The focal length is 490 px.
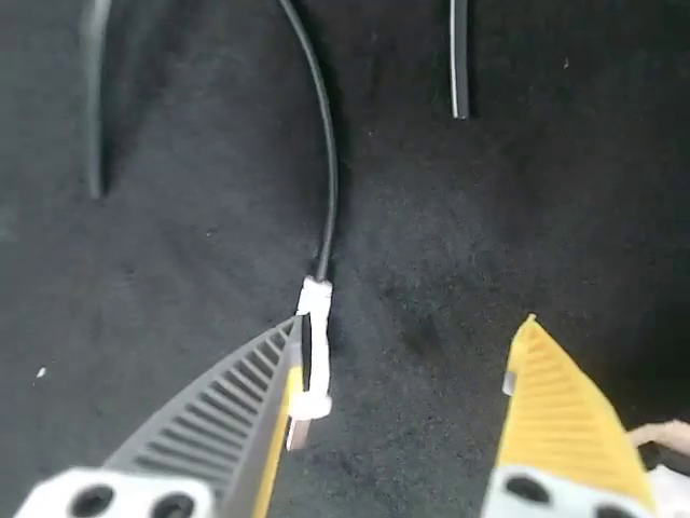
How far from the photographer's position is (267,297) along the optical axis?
0.153 meters

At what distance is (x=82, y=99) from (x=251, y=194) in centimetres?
5.1

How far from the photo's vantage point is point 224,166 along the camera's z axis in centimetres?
13.8

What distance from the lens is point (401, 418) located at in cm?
17.1

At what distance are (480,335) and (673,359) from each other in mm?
64

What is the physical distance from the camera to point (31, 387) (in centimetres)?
17.0

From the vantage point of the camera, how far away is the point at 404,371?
163 millimetres

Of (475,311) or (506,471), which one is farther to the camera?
(475,311)

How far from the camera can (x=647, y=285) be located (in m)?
0.149

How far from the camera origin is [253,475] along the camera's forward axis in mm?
86

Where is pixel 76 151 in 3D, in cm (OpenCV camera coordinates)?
(-7.2, -2.8, 13.7)

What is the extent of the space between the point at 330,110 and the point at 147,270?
7.4 cm

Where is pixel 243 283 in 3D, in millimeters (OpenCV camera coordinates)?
(-28, 9, 152)

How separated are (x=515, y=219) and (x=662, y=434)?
0.100 meters

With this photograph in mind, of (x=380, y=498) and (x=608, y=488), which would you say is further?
(x=380, y=498)

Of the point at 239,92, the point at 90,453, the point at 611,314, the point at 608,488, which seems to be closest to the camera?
the point at 608,488

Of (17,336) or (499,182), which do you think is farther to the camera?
(17,336)

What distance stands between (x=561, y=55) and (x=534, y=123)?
0.057ft

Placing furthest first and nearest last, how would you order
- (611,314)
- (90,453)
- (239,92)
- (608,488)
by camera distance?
(90,453) → (611,314) → (239,92) → (608,488)

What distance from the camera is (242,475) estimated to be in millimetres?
81

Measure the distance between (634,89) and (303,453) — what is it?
15.4 centimetres

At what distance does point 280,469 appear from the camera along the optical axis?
18.3cm

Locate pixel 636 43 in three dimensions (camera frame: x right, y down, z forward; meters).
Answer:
(0.076, -0.053, 0.123)
